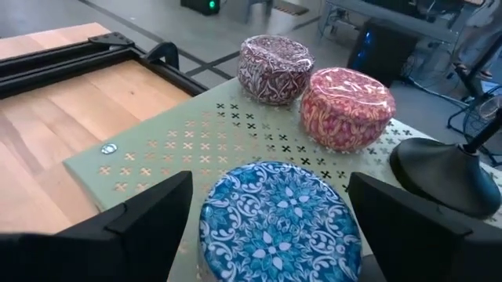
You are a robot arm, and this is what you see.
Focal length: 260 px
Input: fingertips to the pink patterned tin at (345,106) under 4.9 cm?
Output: no
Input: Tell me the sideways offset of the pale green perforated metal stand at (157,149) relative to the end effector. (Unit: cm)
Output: left by 7.0 cm
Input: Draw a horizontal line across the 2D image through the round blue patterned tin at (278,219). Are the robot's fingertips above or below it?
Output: above
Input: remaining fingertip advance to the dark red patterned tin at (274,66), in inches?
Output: 3.9 in
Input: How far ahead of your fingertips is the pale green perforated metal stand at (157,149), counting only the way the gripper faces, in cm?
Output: 5.3 cm
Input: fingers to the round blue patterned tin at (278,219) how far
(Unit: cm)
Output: 2.2 cm
